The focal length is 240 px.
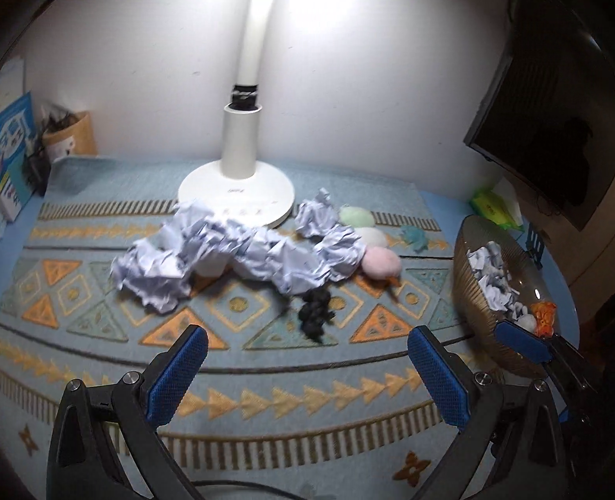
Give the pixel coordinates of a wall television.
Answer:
[551, 114]

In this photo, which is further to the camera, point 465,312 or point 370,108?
point 370,108

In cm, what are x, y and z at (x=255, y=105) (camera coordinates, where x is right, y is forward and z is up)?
(-6.4, 25.7, 18.1)

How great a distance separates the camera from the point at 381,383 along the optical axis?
7.70 inches

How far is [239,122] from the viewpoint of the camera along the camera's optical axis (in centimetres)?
25.7

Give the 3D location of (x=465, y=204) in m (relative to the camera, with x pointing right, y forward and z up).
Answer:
(0.391, 0.498, 0.116)

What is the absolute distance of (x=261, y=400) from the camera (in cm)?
16.7

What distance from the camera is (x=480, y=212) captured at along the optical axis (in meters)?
0.45

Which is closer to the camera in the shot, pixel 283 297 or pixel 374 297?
pixel 283 297

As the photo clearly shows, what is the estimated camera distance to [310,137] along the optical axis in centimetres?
36.1

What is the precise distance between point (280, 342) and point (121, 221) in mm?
255

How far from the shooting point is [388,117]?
34.4 centimetres

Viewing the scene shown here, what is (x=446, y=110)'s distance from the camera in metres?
0.33

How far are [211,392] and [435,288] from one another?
0.29 metres

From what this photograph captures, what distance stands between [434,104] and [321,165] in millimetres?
238

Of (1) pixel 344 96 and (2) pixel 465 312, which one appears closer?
(2) pixel 465 312

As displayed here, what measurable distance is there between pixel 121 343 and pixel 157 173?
0.27 metres

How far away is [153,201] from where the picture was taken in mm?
281
